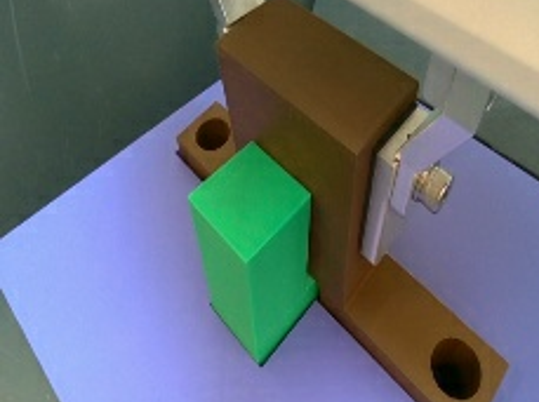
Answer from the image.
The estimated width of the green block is 4.0 centimeters.
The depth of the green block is 12.1 centimeters.
